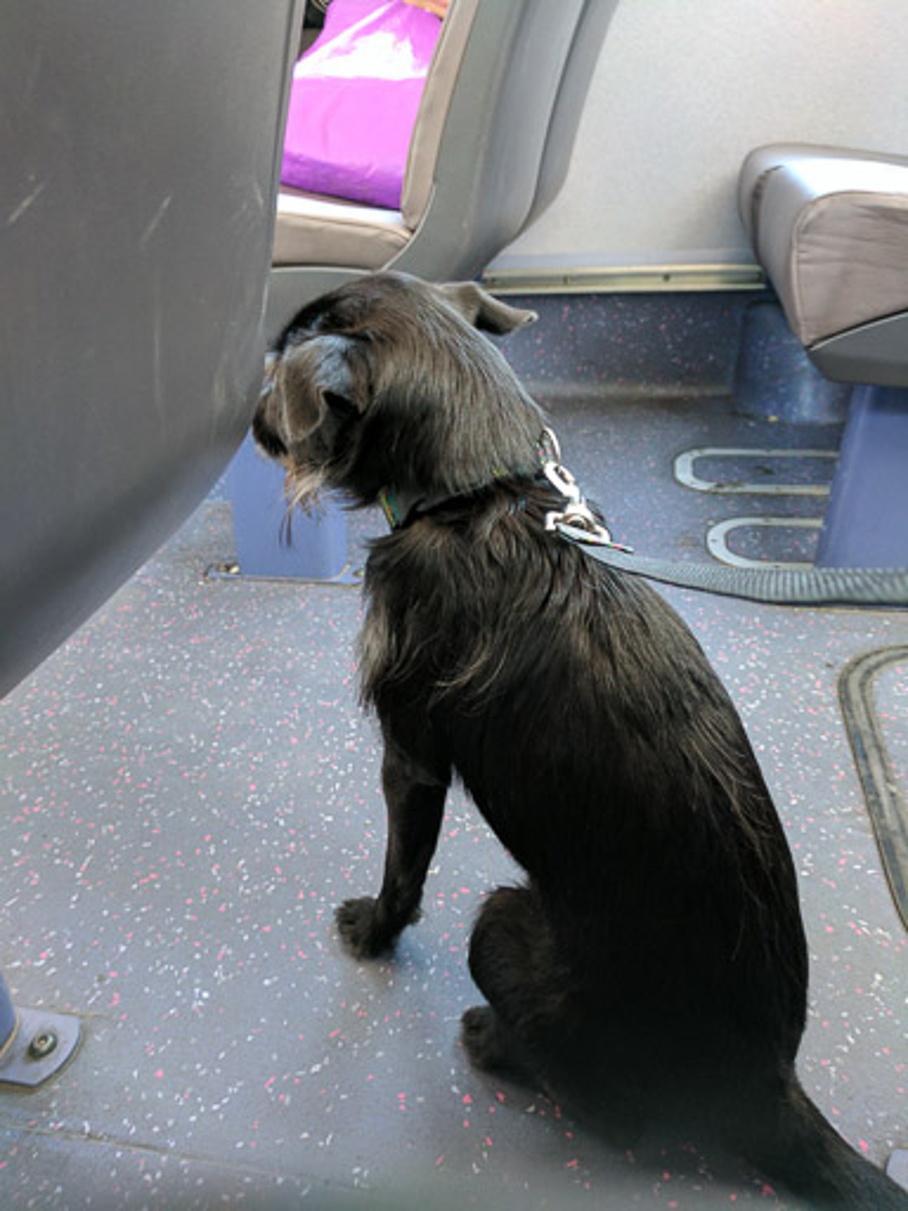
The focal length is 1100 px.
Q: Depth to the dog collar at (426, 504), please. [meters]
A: 0.674 m.
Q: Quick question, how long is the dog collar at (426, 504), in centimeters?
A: 11.5 cm.
